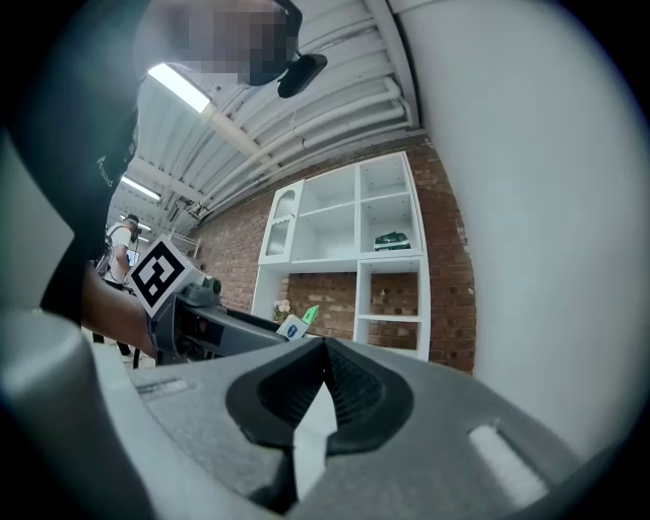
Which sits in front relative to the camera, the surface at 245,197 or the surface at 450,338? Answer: surface at 450,338
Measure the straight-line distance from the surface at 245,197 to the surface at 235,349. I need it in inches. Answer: 110.1
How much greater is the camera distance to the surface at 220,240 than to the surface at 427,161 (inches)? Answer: 50.3
